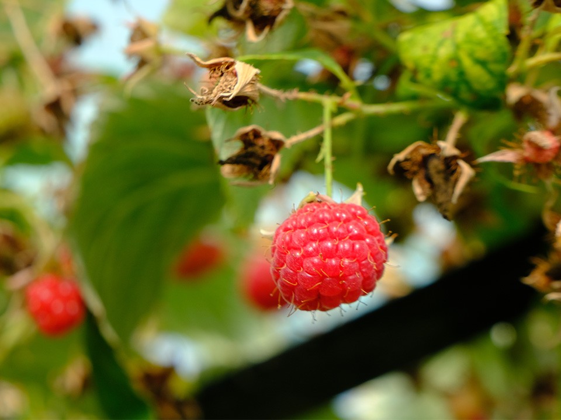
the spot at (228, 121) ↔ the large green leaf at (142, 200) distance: 0.09 m
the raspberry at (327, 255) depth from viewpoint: 0.16 m
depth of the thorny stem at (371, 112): 0.18 m
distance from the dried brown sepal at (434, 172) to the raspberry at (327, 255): 0.02 m
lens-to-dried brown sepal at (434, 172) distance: 0.17 m
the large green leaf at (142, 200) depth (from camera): 0.27 m
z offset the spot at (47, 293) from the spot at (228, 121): 0.07 m
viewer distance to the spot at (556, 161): 0.17 m
